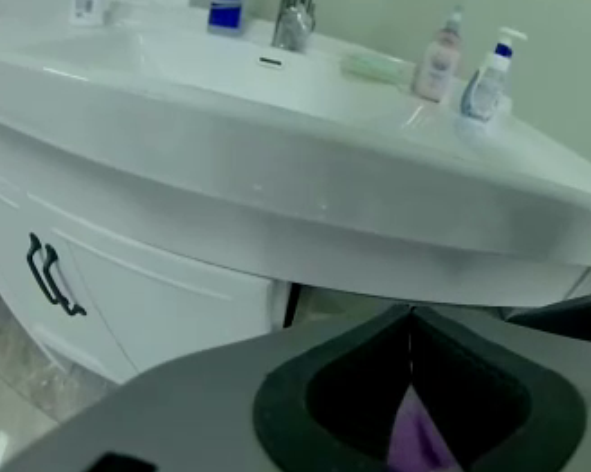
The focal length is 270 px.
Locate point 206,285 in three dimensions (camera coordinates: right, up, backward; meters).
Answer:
(-0.079, -0.044, -0.258)

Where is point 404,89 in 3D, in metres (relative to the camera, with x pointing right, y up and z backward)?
(0.185, 0.268, -0.421)

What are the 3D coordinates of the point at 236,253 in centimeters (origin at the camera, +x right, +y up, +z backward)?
(-4.5, -1.3, -22.4)

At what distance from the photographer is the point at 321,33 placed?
24.13 inches

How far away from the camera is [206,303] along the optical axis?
277mm

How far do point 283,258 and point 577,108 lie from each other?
1.04 meters

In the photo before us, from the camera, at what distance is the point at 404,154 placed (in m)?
0.11

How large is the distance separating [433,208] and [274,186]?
0.251 ft

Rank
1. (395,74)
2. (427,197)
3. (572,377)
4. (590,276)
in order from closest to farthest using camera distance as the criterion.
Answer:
1. (572,377)
2. (427,197)
3. (590,276)
4. (395,74)

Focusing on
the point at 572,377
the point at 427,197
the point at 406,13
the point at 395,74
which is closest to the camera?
the point at 572,377

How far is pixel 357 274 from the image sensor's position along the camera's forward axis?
0.21 metres

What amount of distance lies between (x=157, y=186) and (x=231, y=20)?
415 millimetres

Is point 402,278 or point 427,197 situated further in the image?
point 402,278

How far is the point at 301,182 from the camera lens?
127mm

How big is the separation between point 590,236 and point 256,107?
210 millimetres

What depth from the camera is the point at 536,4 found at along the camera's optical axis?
14.43 inches

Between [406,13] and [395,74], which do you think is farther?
[406,13]

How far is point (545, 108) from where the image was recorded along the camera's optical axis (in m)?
0.55

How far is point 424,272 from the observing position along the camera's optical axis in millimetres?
198

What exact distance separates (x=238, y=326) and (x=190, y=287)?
2.45 inches

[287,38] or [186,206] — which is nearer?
[186,206]

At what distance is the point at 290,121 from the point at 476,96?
39.6 cm

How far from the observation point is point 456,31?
1.101 ft
